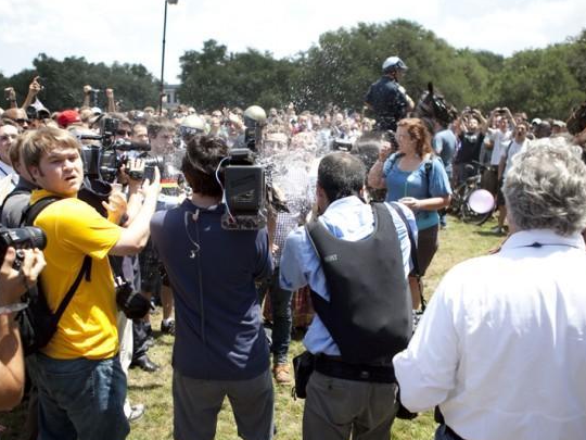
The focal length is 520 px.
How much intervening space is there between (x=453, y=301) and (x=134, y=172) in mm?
2054

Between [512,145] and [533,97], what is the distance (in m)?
41.6

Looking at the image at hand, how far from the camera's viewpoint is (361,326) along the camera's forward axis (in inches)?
96.6

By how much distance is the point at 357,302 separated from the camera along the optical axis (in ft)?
8.06

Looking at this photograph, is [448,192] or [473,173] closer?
[448,192]

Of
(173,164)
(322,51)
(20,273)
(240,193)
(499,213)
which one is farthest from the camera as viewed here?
(322,51)

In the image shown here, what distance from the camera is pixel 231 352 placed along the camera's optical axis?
2.69 meters

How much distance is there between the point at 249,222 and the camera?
2.60 metres

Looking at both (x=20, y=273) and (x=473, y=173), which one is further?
(x=473, y=173)

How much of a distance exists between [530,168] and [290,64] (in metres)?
80.9

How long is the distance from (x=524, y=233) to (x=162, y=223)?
172 cm

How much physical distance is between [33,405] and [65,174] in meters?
1.91

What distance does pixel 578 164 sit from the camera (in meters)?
1.86

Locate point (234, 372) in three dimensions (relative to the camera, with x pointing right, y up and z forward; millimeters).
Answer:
(-304, -794, 2693)

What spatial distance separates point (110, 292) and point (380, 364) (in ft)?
4.69

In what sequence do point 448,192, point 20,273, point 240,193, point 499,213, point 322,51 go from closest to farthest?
point 20,273
point 240,193
point 448,192
point 499,213
point 322,51

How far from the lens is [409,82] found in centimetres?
6458

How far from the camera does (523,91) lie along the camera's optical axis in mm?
49837

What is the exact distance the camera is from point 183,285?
2.70 metres

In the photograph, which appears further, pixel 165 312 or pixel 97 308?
pixel 165 312

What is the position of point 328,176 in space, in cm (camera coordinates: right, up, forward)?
(18, 23, 276)

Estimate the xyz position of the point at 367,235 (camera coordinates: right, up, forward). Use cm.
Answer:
(36, -8, 259)

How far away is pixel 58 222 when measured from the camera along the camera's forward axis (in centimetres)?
235
